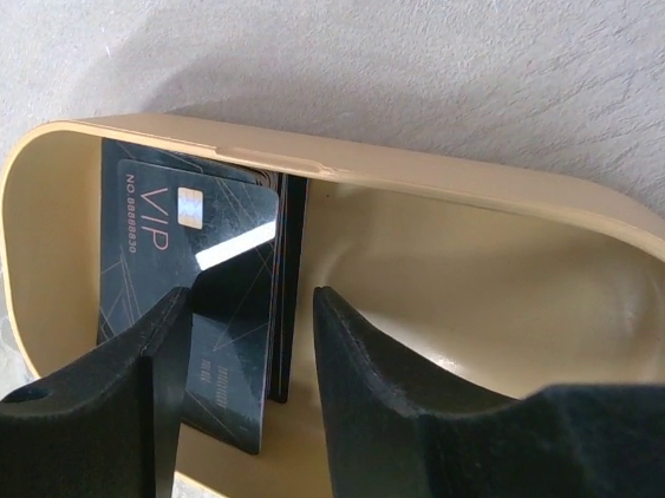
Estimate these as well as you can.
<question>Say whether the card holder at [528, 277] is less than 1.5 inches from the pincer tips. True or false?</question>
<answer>False.</answer>
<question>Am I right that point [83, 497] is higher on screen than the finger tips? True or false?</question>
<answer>False.</answer>
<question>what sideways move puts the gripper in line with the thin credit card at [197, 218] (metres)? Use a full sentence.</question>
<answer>The lateral move that lines the hand up with the thin credit card at [197, 218] is 0.015 metres to the left.</answer>
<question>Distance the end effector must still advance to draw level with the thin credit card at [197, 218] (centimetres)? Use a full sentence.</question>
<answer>The approach depth from the fingertips to the thin credit card at [197, 218] is about 1.2 centimetres.</answer>
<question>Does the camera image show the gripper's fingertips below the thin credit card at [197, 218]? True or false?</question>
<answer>True.</answer>
